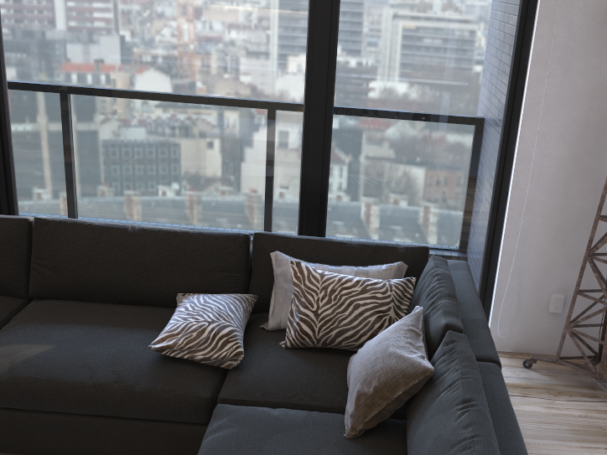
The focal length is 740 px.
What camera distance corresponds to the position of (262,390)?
2.67 metres

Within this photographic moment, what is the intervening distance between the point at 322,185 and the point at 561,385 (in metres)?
1.52

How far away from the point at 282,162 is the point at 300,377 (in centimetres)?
131

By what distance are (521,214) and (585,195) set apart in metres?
0.32

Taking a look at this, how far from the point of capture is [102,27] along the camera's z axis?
11.7ft

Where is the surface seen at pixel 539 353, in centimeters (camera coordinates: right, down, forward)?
(124, 66, 380)

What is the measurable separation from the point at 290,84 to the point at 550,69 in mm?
1203

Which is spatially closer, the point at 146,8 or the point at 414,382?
the point at 414,382

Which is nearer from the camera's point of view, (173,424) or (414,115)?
(173,424)

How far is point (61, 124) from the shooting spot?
12.3 ft

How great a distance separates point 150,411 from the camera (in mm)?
2669

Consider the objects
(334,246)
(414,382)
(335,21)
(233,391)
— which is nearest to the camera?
(414,382)

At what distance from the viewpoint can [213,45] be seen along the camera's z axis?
140 inches

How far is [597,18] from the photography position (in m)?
3.27

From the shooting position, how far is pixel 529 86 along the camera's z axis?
3.39 metres

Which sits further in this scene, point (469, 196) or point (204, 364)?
point (469, 196)

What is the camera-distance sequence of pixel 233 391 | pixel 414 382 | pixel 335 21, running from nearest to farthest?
1. pixel 414 382
2. pixel 233 391
3. pixel 335 21

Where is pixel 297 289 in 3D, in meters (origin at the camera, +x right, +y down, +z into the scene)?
(-0.02, 0.25, 2.96)

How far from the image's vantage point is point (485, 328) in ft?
8.97

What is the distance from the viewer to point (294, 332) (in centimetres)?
291

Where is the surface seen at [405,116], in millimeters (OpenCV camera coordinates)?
(490, -530, 3573)

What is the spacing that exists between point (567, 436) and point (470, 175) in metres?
1.31

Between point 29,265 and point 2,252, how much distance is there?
12 centimetres
